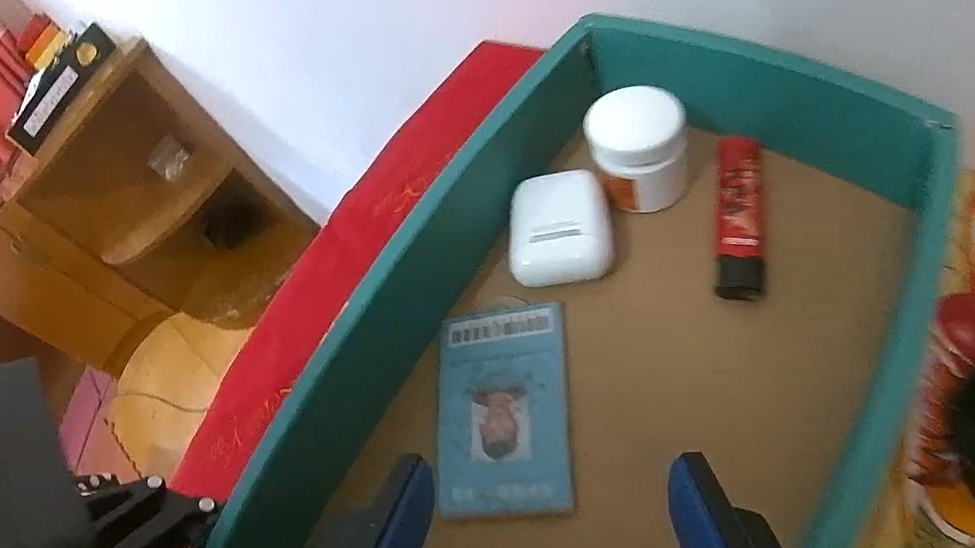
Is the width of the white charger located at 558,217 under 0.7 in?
no
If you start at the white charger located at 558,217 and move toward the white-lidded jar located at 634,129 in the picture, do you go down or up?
up
